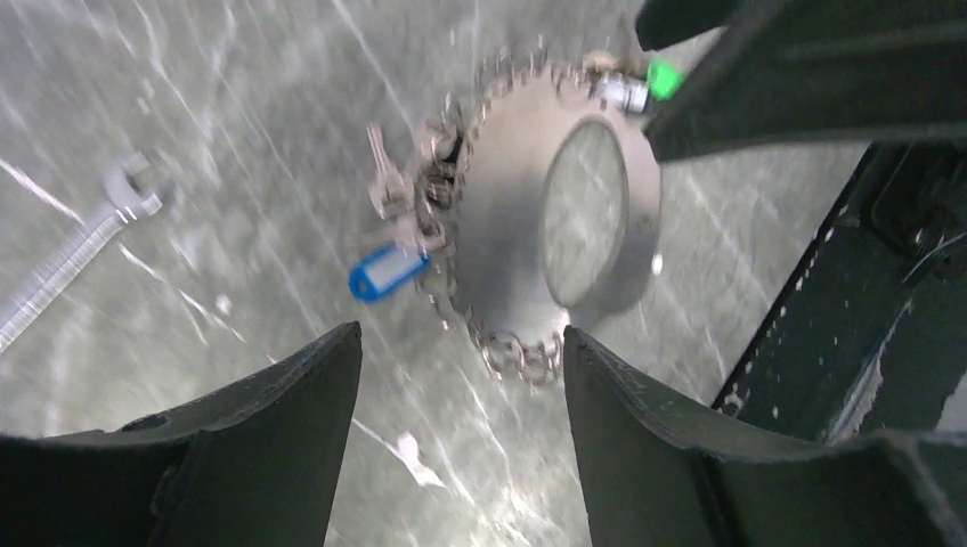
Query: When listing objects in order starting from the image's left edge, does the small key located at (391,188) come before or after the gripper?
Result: before
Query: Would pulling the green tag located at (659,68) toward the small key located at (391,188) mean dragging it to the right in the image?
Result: no
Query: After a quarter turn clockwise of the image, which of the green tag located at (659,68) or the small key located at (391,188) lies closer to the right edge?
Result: the green tag
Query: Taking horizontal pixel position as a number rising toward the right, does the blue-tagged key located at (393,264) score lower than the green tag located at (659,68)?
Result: yes
